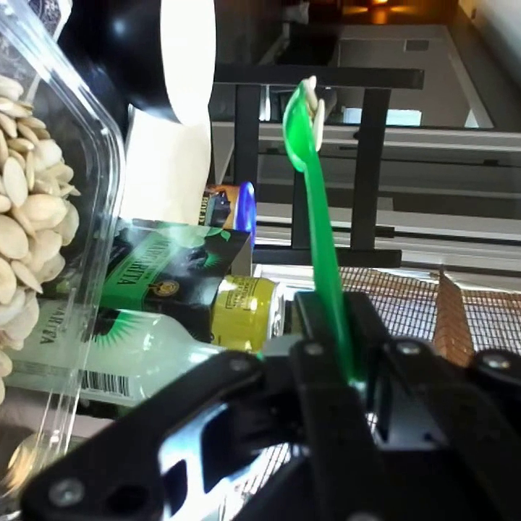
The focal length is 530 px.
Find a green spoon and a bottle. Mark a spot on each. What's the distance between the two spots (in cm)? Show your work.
Green spoon: pixel (331, 284), depth ~ 16.1 cm
Bottle: pixel (142, 349), depth ~ 25.8 cm
Offset in the image plane ~ 8.3 cm
Depth offset = 25.8 - 16.1 = 9.7 cm
Distance = sqrt(offset in the image plane**2 + depth offset**2) = sqrt(8.3**2 + 9.7**2) = 12.8 cm
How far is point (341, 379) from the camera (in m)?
0.110
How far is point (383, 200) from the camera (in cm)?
276.4
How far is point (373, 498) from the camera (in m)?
0.073
